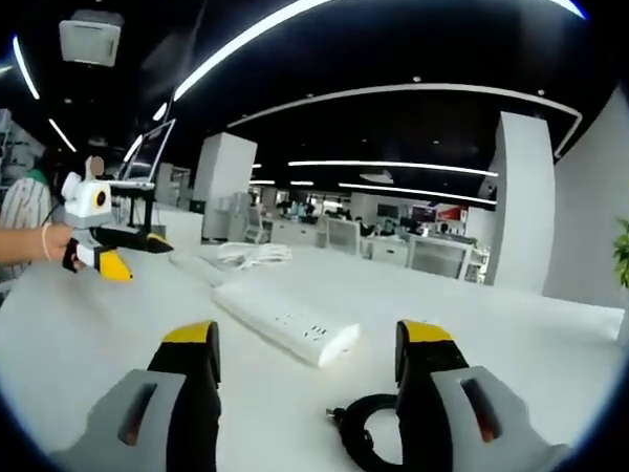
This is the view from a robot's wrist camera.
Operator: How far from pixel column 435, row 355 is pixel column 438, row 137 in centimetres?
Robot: 404
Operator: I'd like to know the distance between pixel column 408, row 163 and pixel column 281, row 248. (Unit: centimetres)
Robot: 434
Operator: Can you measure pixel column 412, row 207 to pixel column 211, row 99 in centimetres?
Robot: 482
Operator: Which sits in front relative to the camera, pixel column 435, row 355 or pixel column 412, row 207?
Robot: pixel column 435, row 355
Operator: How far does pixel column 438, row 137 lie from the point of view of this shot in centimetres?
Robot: 309
